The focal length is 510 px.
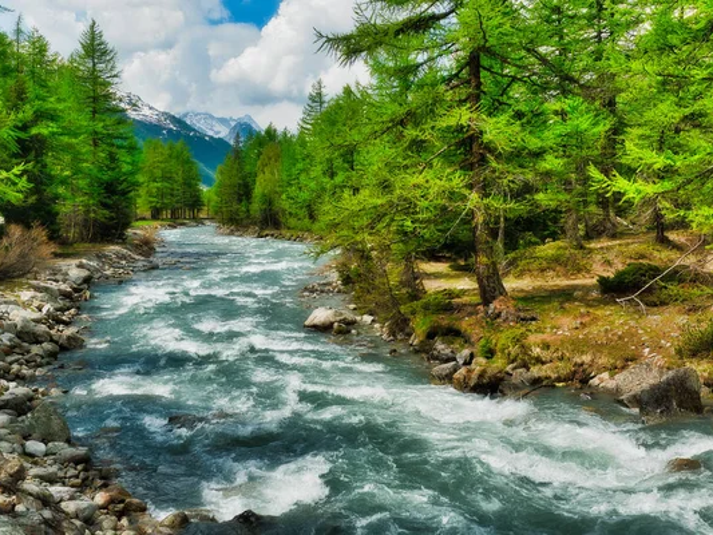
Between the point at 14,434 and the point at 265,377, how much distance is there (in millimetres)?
5487

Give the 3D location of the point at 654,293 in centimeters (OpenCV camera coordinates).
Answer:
(780, 68, 1320)

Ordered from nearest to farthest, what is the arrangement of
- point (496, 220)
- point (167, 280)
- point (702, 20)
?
point (702, 20) < point (496, 220) < point (167, 280)

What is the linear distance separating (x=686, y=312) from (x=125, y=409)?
12.9 m

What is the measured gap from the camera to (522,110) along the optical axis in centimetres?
1459

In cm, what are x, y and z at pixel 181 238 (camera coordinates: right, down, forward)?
(-2018, -332, 6007)

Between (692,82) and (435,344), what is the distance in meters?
8.60

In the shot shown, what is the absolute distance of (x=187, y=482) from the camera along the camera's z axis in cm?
822

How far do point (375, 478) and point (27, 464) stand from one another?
17.1 ft

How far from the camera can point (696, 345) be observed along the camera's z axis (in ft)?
35.1

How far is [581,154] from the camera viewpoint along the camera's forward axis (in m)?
14.5

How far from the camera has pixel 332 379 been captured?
42.1 feet

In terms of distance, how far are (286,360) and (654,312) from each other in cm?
969

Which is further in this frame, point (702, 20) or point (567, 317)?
point (567, 317)

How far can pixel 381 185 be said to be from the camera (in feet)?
47.0

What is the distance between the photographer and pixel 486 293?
14.6 metres

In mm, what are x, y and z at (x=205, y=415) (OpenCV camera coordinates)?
(-3115, 3051, 10733)

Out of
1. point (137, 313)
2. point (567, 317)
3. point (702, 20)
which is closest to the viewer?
point (702, 20)

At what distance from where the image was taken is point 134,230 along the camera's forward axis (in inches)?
2207

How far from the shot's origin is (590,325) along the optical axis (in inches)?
498

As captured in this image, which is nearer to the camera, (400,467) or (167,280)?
(400,467)

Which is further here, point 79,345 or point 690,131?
point 79,345

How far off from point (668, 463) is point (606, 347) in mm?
4012
